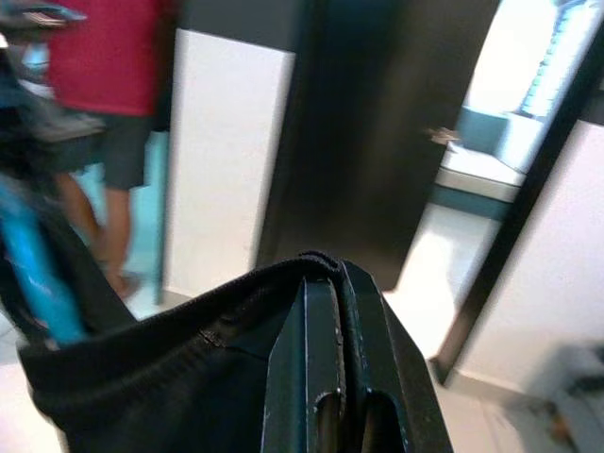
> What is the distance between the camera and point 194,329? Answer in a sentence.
In this image, the depth of point 194,329 is roughly 11.6 centimeters.
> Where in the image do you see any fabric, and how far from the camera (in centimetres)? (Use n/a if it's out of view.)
188,348, 11.6 centimeters
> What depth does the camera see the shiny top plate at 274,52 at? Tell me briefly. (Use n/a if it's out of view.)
n/a
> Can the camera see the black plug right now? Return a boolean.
False
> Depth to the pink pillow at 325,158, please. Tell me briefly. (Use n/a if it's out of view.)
n/a
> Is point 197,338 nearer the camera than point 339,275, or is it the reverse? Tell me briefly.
Depth-wise, of point 197,338 and point 339,275, the nearer is point 339,275.
